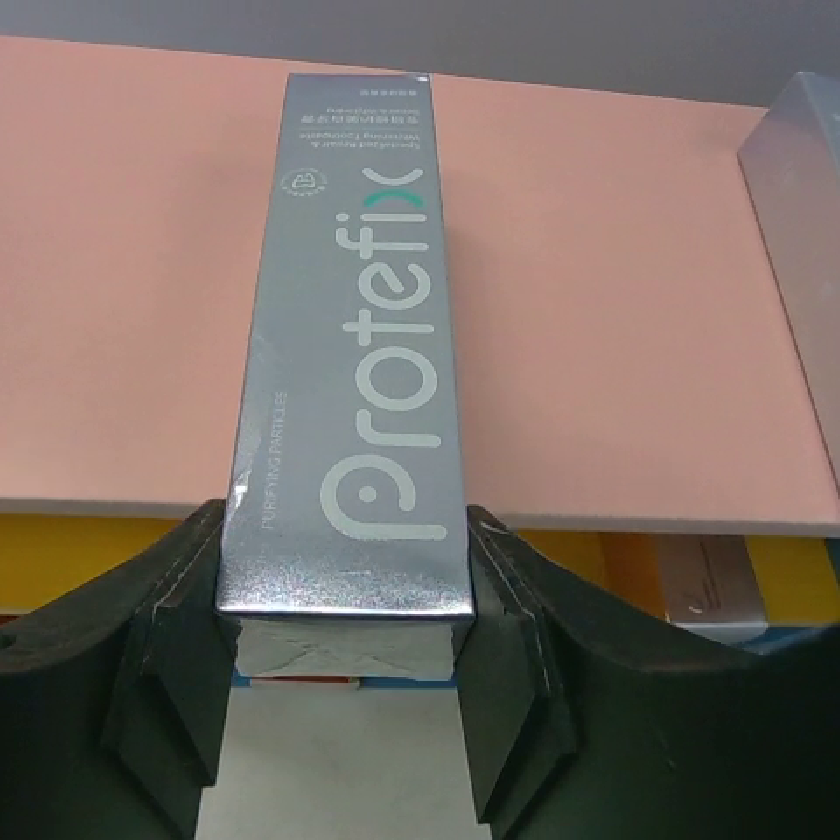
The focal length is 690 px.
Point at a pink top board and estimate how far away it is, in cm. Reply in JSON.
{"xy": [28, 217], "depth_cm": 23.7}
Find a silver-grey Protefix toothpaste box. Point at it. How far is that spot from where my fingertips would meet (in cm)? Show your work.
Where the fingertips would meet: pixel (332, 504), depth ≈ 14.9 cm
Silver-grey Protefix toothpaste box: pixel (343, 578), depth ≈ 11.4 cm
Forward = object depth − fingertip depth = 11.4 − 14.9 = -3.5 cm
Right of the fingertips ≈ 0.3 cm
Down from the fingertips ≈ 0.8 cm
Total distance = √(forward² + right² + down²) = √((-3.5)² + 0.3² + 0.8²) = 3.6 cm
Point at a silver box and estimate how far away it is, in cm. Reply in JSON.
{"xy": [826, 158], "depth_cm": 24.5}
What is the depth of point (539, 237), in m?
0.260
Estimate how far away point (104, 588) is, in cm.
9.4
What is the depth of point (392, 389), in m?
0.138
